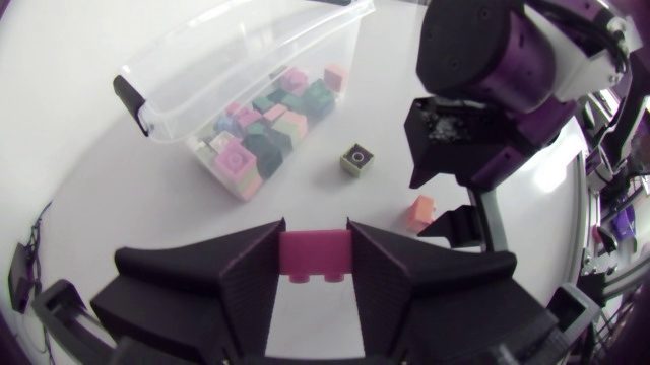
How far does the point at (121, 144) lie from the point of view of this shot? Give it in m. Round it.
Approx. 0.35 m

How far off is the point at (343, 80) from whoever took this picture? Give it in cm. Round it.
Approx. 32 cm

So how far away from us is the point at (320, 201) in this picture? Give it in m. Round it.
Approx. 0.27 m

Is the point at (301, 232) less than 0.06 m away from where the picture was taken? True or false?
False

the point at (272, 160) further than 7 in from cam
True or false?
True

